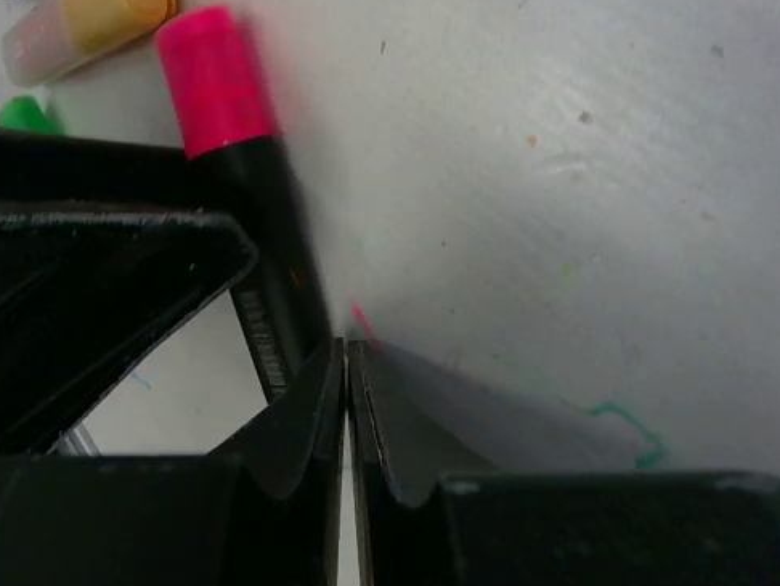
Question: Would the pink pen cap at <222, 109> go between two walls 1 cm apart? (Y/N)
Answer: N.

Question: How long is the pink pen cap at <222, 109> from one end to the other (centimetres)? Roughly is fine. Leave out the unit.
Answer: 3

